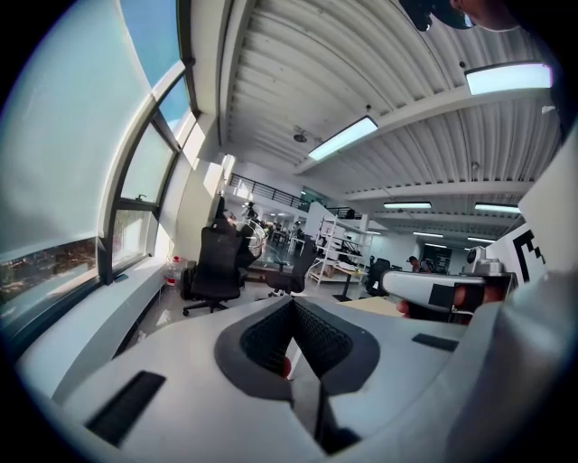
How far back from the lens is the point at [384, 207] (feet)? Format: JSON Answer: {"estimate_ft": 12.1}
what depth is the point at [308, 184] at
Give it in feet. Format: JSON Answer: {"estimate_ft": 11.1}
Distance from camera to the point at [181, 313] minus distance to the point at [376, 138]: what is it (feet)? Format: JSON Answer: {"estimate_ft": -1.4}
